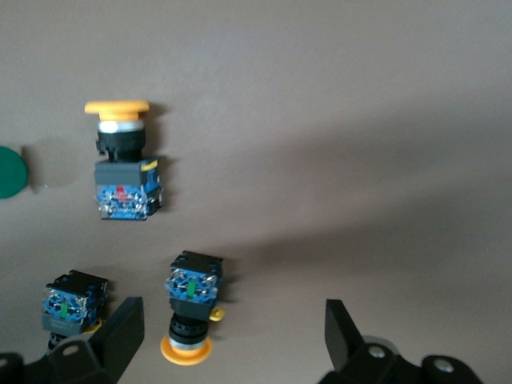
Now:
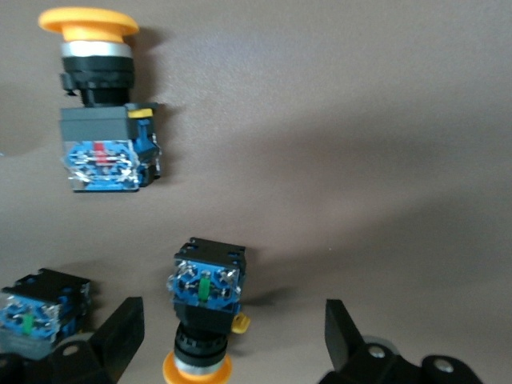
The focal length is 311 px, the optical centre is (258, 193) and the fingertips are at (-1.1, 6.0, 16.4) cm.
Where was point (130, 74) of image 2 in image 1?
[143, 139]
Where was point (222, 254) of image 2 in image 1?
[204, 264]
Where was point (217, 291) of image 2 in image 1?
[200, 291]
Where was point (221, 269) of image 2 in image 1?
[203, 275]
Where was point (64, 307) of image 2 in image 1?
[89, 299]
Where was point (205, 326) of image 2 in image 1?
[191, 315]
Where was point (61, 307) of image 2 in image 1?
[87, 299]
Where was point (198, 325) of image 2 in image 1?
[187, 314]
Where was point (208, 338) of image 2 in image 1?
[193, 324]
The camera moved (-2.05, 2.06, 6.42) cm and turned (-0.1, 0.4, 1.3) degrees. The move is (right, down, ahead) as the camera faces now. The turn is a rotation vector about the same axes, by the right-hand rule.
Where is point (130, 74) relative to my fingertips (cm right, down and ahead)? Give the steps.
Same point in image 1: (143, 139)
Lens distortion: small
Corrected for the turn = (143, 139) rotated by (0.1, -0.4, -1.3) degrees = (139, 141)
Parallax in y = 141 - 74 = 67 px
Pixels from centre = 141 - 193 = -52 px
Depth = (focal length * move down - pixels from centre * move ahead) / parallax = (311 * 2.06 - (-52) * 6.42) / 67 = (640.66 - (-333.84)) / 67 = 974.5 / 67 = 14.5 cm
Right of the camera = (x - centre x) * depth / focal length = (130 - 258) * 14.5 / 311 = -6.0 cm
Down from the camera = (y - centre y) * depth / focal length = (74 - 193) * 14.5 / 311 = -5.5 cm
Offset = (right, down, depth) - fingertips = (-6.0, -5.5, 14.5) - (-1.1, 6.0, 16.4) = (-4.9, -11.5, -1.9) cm
Between the fingers? no
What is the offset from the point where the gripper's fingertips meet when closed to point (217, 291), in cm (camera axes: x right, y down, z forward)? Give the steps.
Same point in image 1: (200, 291)
Lens distortion: small
Corrected for the turn = (200, 291) rotated by (0.1, -0.4, -1.3) degrees = (200, 292)
Parallax in x = 200 - 217 = -17 px
Pixels from centre = 200 - 258 = -58 px
Depth = (focal length * move right - pixels from centre * move ahead) / parallax = (311 * (-2.05) - (-58) * 6.42) / (-17) = (-637.55 - (-372.36)) / (-17) = -265.19 / (-17) = 15.6 cm
Right of the camera = (x - centre x) * depth / focal length = (217 - 258) * 15.6 / 311 = -2.1 cm
Down from the camera = (y - centre y) * depth / focal length = (291 - 193) * 15.6 / 311 = 4.9 cm
Offset = (right, down, depth) - fingertips = (-2.1, 4.9, 15.6) - (-1.1, 6.0, 16.4) = (-1.0, -1.1, -0.8) cm
Between the fingers? maybe
